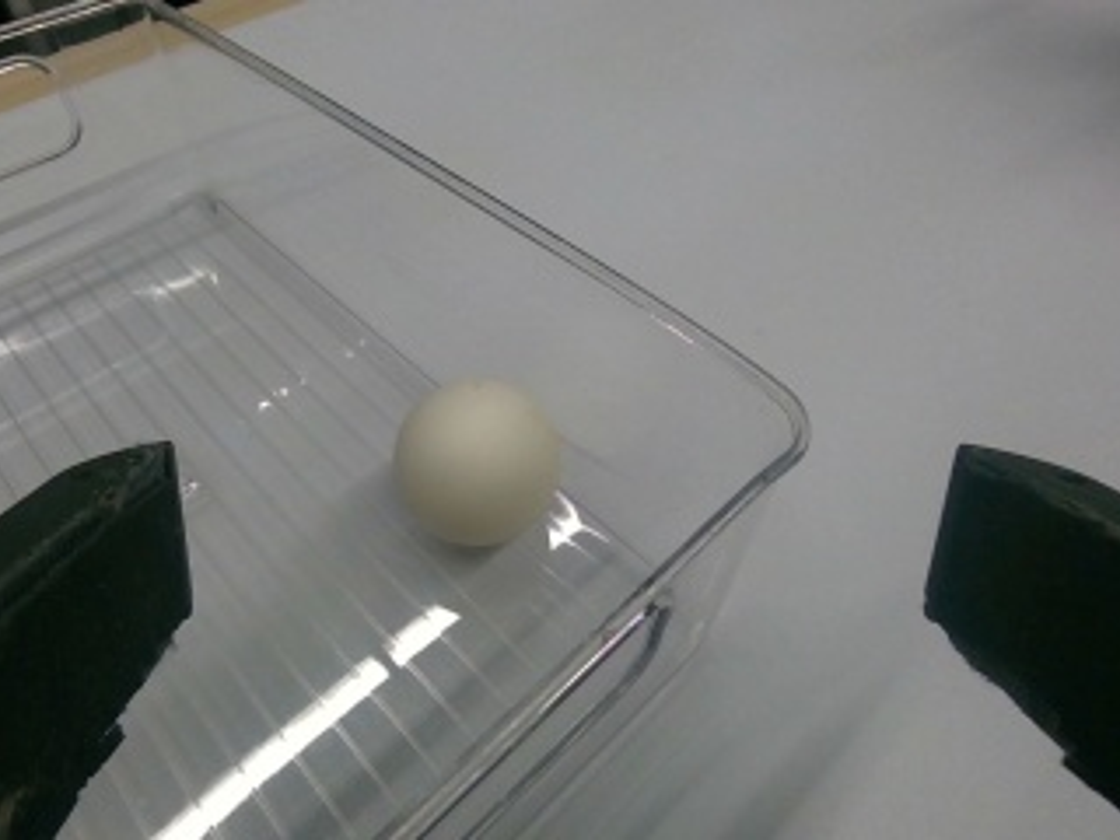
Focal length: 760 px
Quick one: is the white ball under 2 cm wide?
no
How far does the tray lie from the point of view of this shot? In cm, please. Tell me briefly.
The tray is at a depth of 27.8 cm.
How far away from the viewer does the white ball sit? In cm, please. Tell me briefly.
The white ball appears at a camera distance of 17.1 cm.
